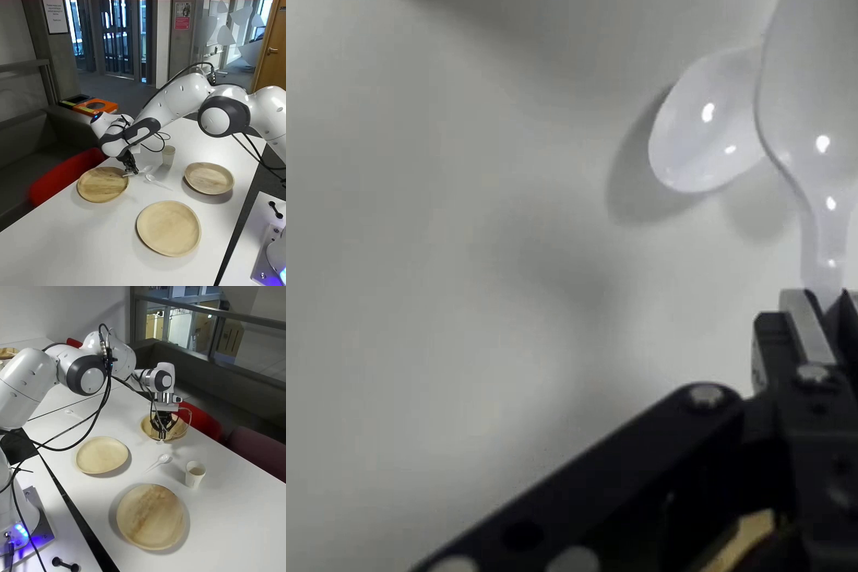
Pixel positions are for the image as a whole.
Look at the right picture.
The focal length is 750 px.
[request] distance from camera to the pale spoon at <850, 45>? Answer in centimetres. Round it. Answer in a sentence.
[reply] The camera is separated from the pale spoon at <850, 45> by 15 cm.
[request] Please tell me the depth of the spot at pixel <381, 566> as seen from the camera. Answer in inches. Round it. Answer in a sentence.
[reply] In this image, the depth of the spot at pixel <381, 566> is roughly 10 in.
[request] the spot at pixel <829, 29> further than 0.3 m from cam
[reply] No
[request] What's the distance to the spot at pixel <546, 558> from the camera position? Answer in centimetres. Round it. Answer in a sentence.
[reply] The distance between the lens and the spot at pixel <546, 558> is 9 cm.
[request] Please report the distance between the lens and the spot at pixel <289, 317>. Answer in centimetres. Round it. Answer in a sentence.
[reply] Relative to the camera, the spot at pixel <289, 317> sits at a depth of 27 cm.
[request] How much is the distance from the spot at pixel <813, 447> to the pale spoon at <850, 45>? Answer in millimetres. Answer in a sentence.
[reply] The Euclidean distance from the spot at pixel <813, 447> to the pale spoon at <850, 45> measures 97 mm.
